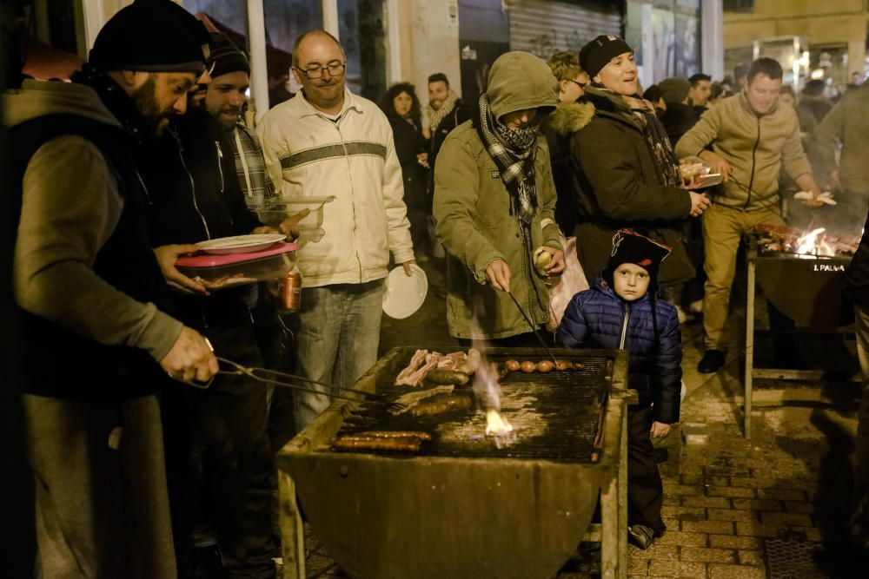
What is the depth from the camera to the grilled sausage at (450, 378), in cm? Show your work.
Edge pixels: (426, 377), (470, 379)
Real size across the view ≈ 18.7 cm
Size in the image = sqrt((470 - 426)^2 + (379 - 377)^2) = 44 px
Focal length ≈ 890 px
Distance from the camera = focal length * real size / size in the image = 890 * 18.7 / 44 = 378.2 cm
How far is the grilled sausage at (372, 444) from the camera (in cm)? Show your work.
Edge pixels: (333, 443), (422, 445)
Real size across the view ≈ 29.6 cm
Size in the image = sqrt((422 - 333)^2 + (445 - 443)^2) = 89 px
Distance from the camera = focal length * real size / size in the image = 890 * 29.6 / 89 = 296.0 cm
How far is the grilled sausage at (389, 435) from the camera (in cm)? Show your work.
Edge pixels: (357, 432), (431, 436)
Real size across the view ≈ 25.4 cm
Size in the image = sqrt((431 - 357)^2 + (436 - 432)^2) = 74 px
Distance from the camera = focal length * real size / size in the image = 890 * 25.4 / 74 = 305.5 cm
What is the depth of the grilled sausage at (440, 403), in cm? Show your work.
Edge pixels: (408, 410), (472, 398)
Real size across the view ≈ 25.1 cm
Size in the image = sqrt((472 - 408)^2 + (410 - 398)^2) = 65 px
Distance from the camera = focal length * real size / size in the image = 890 * 25.1 / 65 = 343.7 cm
